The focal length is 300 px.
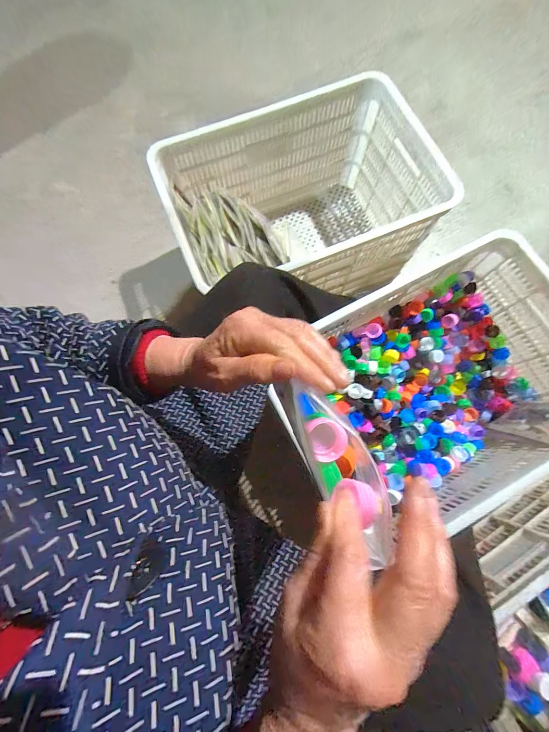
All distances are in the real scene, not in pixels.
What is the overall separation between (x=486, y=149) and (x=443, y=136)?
0.168 m

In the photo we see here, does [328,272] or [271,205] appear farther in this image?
[271,205]

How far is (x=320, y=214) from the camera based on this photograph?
947mm

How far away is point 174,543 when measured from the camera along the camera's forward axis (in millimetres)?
171

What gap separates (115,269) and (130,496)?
123.7 centimetres

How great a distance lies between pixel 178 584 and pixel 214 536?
32 millimetres

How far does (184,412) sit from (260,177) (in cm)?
73.2

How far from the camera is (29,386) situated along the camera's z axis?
15.5cm

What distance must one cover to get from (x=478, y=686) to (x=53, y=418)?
512 millimetres

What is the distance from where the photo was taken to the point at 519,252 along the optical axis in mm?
602

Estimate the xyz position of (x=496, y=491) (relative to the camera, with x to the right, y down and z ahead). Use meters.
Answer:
(0.374, 0.211, 0.499)

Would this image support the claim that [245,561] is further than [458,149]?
No

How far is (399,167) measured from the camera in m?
0.772

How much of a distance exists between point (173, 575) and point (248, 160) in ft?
2.917

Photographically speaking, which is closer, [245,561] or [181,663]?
[181,663]

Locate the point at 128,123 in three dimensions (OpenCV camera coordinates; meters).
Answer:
(-0.515, -0.855, 1.043)

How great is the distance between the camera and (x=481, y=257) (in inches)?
26.10

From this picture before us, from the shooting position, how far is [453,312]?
0.711 metres

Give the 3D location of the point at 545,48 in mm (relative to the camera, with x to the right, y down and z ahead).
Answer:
(979, -1148, 1069)

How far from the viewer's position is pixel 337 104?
2.404 feet

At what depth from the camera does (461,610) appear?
1.317 feet

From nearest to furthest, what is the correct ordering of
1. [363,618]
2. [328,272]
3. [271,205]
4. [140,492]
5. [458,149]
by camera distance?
[363,618]
[140,492]
[328,272]
[271,205]
[458,149]

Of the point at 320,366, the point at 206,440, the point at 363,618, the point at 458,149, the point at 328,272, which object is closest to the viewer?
the point at 363,618
